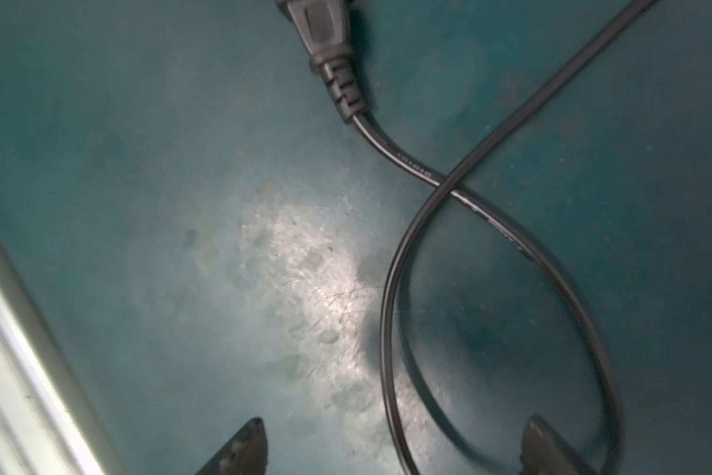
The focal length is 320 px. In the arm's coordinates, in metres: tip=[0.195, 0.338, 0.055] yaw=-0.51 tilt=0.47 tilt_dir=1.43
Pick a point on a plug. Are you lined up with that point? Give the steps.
Plug: at (314, 5)
Spot straight below the gripper: (408, 379)
Error right in the picture ~ -0.035 m
Error up in the picture ~ 0.137 m
Picture right, in the arm's axes = (cos(yaw), sin(yaw)) = (cos(-0.51), sin(-0.51)) = (0.873, -0.488)
Picture up, in the arm's axes = (-sin(yaw), cos(yaw)) = (0.488, 0.873)
Move = error right * picture right + error up * picture up = -0.035 * (0.873, -0.488) + 0.137 * (0.488, 0.873) = (0.036, 0.137) m
Target = tip + move = (0.195, 0.338) + (0.036, 0.137) = (0.231, 0.475) m
Distance to move = sqrt(0.036**2 + 0.137**2) = 0.142 m
Lined up (within 0.02 m)? 0.142 >= 0.02, so no
